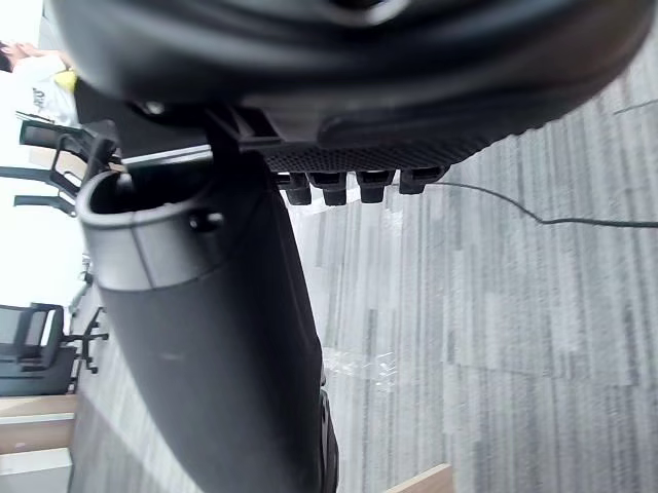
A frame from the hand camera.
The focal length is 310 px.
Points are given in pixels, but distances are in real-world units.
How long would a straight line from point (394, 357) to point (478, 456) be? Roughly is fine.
roughly 25 cm
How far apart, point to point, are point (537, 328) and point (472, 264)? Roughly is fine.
roughly 17 cm
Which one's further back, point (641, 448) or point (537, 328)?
point (537, 328)
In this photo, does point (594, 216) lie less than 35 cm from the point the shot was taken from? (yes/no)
no
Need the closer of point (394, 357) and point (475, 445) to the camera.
point (475, 445)
